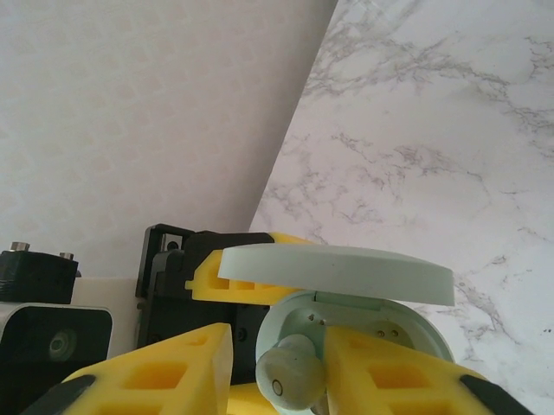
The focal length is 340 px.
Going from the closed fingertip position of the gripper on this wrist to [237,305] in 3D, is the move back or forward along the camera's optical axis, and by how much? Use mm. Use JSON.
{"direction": "forward", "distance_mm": 76}

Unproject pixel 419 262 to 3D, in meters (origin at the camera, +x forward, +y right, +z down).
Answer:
(0.067, 0.028, 0.010)

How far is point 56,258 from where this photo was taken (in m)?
0.116

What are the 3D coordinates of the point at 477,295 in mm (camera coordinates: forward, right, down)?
(349, 206, 88)

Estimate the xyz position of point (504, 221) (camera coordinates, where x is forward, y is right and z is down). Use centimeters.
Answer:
(34.8, 23.3, 1.2)

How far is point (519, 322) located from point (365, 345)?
324 millimetres

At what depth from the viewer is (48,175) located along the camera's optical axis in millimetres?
557

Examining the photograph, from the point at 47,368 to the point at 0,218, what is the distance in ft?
1.896

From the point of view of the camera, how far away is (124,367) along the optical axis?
0.067m

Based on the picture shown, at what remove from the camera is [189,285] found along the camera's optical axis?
0.437 feet

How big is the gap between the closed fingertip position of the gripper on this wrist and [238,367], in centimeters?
7.6

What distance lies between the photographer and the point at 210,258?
5.17 inches

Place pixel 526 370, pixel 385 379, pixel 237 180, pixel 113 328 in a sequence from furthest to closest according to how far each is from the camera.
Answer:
pixel 237 180, pixel 526 370, pixel 113 328, pixel 385 379

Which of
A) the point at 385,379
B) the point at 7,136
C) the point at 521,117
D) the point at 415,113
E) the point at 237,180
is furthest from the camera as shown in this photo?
the point at 237,180

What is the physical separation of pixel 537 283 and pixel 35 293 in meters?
0.381

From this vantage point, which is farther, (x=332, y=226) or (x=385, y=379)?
(x=332, y=226)

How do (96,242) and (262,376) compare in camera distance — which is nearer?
(262,376)

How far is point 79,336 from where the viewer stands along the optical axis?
0.356 feet

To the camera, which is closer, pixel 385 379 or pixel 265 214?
pixel 385 379

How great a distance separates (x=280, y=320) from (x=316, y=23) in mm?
791

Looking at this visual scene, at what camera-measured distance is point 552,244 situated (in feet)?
1.022

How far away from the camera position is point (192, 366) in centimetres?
6.7

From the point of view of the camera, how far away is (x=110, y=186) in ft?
2.012

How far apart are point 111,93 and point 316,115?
1.190ft

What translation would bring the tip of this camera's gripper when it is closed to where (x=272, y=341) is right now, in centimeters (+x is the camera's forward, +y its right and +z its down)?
(1.5, -0.2, 0.6)

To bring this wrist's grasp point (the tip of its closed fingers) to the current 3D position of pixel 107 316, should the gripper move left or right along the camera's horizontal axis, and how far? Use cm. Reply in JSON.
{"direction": "left", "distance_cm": 6.1}

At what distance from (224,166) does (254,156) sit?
0.075 m
